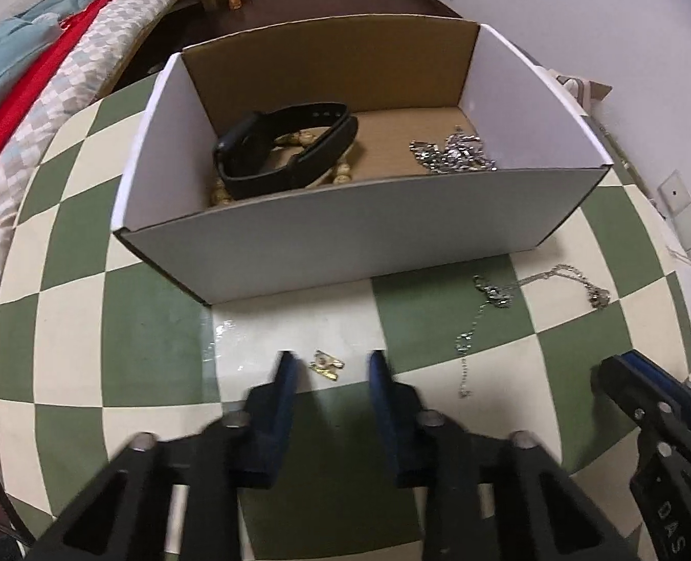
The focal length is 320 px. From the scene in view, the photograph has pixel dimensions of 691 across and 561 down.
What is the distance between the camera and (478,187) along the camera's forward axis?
0.090 meters

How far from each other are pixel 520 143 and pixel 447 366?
12.3cm

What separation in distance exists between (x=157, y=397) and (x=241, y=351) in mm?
51

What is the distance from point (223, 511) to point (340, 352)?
0.092m

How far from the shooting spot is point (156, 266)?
99 mm

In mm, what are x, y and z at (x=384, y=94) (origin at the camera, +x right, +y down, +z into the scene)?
(27, -120, 177)

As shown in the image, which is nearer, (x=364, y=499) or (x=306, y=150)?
(x=364, y=499)

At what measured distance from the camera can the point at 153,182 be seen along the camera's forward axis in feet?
0.319

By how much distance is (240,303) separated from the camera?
0.469 feet

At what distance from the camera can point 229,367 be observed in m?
0.132

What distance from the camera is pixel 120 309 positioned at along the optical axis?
0.142 metres

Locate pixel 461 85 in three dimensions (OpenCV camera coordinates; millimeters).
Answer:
(81, -133, 174)

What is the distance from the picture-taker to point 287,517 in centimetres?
10.7

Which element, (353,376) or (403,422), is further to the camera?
(353,376)

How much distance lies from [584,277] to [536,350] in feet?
0.194

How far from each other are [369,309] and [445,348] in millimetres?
39

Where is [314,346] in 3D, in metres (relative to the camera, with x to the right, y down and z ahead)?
(-0.014, 0.029, 0.136)

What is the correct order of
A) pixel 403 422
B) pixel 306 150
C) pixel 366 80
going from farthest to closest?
pixel 366 80 > pixel 306 150 > pixel 403 422

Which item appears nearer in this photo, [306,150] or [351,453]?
[351,453]

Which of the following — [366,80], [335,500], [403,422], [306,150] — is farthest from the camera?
[366,80]

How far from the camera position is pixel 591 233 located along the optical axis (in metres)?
0.156

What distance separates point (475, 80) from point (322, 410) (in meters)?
0.210

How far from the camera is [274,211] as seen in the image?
8.5cm
